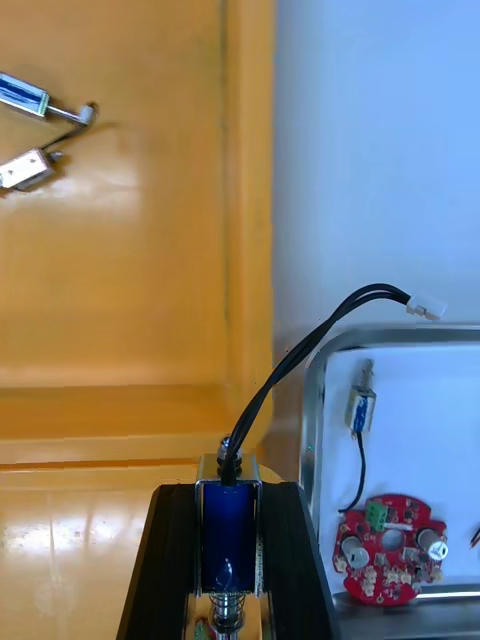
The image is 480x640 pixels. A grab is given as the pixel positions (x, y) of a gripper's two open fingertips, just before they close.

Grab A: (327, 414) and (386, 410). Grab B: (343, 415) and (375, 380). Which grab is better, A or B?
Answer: A

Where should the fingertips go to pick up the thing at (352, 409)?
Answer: [[333, 395], [384, 397]]

